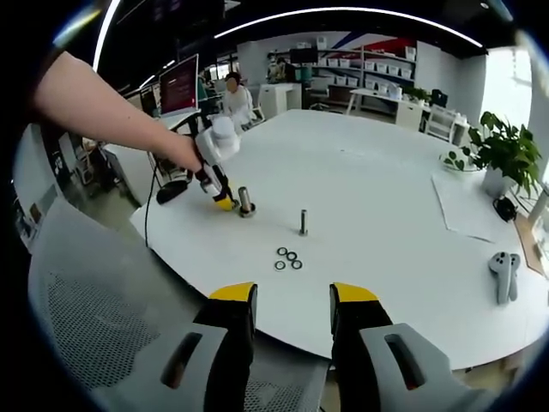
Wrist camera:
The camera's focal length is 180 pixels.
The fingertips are 6 inches off the table.
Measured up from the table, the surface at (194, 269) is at 0 inches.
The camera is 11 inches above the table.
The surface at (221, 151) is 6 inches above the table.
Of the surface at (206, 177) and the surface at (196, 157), the surface at (196, 157) is higher.
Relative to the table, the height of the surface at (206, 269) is 0 inches.
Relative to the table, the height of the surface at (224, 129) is 8 inches.
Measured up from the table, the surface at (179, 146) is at 7 inches.
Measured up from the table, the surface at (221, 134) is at 7 inches.
